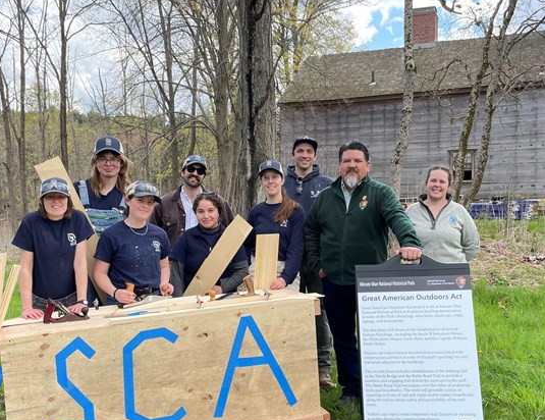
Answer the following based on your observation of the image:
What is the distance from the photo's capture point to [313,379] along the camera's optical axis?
9.92ft

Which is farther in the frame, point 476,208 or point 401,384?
point 476,208

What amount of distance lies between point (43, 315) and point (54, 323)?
0.25m

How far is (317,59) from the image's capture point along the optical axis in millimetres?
21711

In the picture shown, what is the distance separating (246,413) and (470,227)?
91.1 inches

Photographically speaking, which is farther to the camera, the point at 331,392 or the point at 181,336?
the point at 331,392

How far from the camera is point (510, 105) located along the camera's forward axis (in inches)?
741

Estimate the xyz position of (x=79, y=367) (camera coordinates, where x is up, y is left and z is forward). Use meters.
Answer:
(-0.83, 1.01, 2.50)

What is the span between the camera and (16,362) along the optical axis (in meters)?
2.37

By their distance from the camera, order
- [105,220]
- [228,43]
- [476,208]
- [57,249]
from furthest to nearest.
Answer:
[476,208]
[228,43]
[105,220]
[57,249]

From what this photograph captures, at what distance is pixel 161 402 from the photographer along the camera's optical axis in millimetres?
2649

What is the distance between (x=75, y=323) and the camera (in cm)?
259

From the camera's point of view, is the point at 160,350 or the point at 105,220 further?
the point at 105,220

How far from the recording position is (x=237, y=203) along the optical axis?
5.81 meters

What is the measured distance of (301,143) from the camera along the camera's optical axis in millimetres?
4165

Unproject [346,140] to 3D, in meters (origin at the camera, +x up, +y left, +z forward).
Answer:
(2.95, -3.14, 20.50)

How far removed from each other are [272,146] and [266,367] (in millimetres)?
2810

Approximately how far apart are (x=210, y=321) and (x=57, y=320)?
851 millimetres

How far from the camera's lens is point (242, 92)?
5.02m

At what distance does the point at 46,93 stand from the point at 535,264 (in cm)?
1996

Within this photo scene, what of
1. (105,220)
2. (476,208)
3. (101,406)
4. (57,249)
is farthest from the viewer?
(476,208)

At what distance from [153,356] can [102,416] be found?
0.40 meters

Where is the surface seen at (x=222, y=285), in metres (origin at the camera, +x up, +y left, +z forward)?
(-0.59, 0.39, 3.73)
